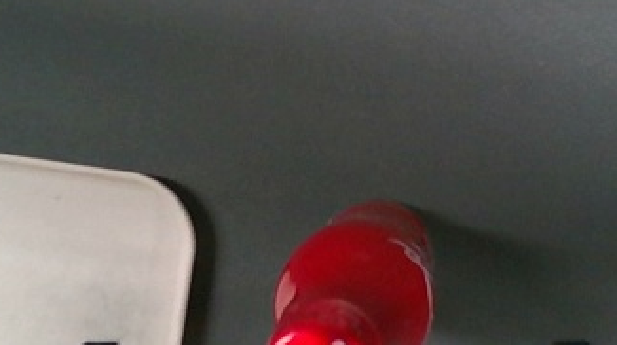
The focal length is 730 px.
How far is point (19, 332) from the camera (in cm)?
34.9
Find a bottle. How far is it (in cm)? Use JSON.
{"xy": [352, 342], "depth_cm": 16.4}
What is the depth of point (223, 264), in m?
0.345
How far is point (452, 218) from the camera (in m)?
0.340
